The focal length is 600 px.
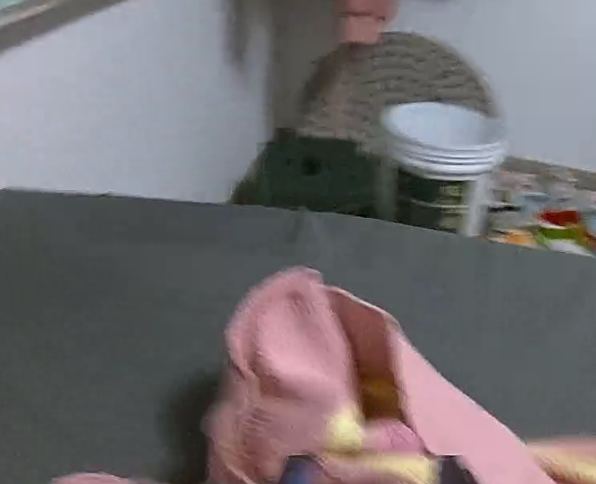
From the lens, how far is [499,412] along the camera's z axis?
0.853 ft

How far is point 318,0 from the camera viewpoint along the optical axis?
54.25 inches

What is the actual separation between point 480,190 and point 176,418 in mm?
1035

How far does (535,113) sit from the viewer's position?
144.9cm

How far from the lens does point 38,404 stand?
257mm

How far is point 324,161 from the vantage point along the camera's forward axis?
3.510ft

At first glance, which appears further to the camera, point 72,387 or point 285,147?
point 285,147

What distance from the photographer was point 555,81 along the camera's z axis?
139.0cm

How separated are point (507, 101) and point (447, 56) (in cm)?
19.7

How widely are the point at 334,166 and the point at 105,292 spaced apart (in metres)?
0.764

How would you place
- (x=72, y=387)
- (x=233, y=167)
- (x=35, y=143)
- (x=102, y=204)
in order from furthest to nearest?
1. (x=233, y=167)
2. (x=35, y=143)
3. (x=102, y=204)
4. (x=72, y=387)

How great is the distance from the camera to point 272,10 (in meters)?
1.398

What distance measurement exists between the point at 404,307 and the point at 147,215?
185mm

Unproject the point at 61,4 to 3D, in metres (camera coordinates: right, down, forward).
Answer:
(-0.293, -0.295, 0.660)

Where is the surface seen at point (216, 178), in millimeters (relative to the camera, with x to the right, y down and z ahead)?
(-170, -133, 1249)

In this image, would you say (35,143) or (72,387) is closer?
(72,387)

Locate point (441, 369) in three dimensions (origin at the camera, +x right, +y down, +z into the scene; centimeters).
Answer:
(7.0, 6.2, 28.3)

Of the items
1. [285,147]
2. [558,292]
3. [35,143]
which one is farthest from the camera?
[285,147]

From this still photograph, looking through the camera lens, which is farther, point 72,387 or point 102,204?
point 102,204

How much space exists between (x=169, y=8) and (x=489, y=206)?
29.88 inches

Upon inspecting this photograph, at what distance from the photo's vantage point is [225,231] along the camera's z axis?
383mm

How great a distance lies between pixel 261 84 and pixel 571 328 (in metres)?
1.234

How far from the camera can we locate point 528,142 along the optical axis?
149.3cm
